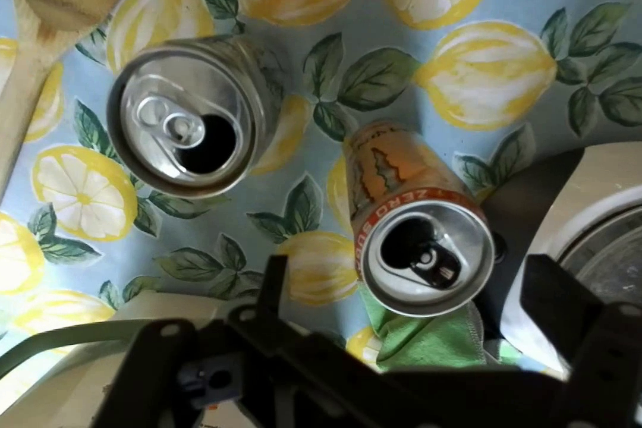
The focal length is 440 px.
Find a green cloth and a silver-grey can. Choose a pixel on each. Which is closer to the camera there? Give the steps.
Green cloth: pixel (430, 341), depth ≈ 32.8 cm
Silver-grey can: pixel (186, 119), depth ≈ 15.2 cm
Compare the depths: 15.2 < 32.8
Closer: silver-grey can
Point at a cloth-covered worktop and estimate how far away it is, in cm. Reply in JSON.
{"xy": [210, 228], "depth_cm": 33.6}
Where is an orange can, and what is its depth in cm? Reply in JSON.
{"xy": [412, 208], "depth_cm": 16.9}
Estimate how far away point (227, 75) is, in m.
0.15
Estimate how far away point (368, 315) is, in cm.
36.0
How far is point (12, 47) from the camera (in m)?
0.28
